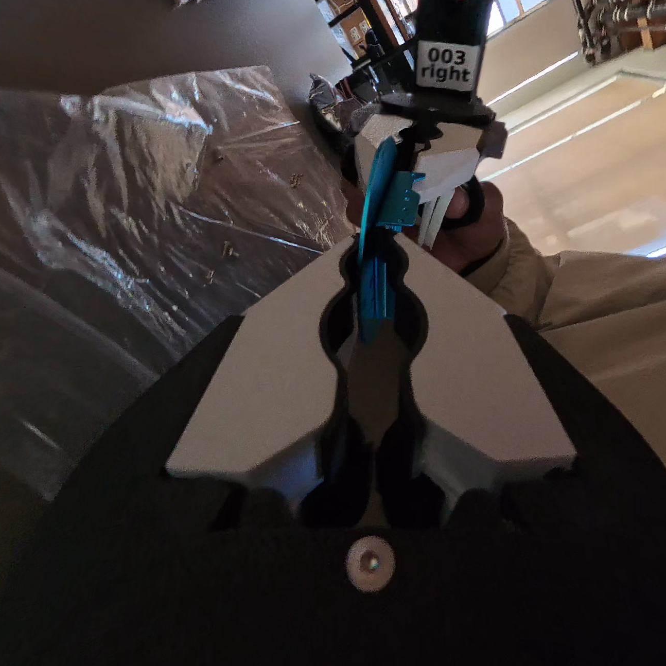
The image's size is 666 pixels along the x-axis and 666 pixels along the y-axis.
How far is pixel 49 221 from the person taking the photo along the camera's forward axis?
12.3cm

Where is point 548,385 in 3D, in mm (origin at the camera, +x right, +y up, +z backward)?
(41, -9, -76)

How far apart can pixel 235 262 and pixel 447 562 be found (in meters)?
0.166

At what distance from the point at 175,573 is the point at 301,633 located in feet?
0.055

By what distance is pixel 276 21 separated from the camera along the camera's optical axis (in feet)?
1.233

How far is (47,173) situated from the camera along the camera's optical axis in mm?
123

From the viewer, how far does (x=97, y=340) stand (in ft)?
0.400

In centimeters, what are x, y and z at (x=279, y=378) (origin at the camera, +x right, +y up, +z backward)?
(-0.9, -0.8, -8.3)

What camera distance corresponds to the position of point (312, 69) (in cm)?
41.8

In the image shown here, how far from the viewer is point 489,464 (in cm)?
6.6

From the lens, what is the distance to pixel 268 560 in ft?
0.182

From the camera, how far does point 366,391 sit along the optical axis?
0.263 metres

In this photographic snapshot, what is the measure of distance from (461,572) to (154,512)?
0.139 ft

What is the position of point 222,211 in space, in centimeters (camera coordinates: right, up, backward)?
(-5.2, 6.1, -20.3)

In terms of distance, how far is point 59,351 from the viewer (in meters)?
0.114
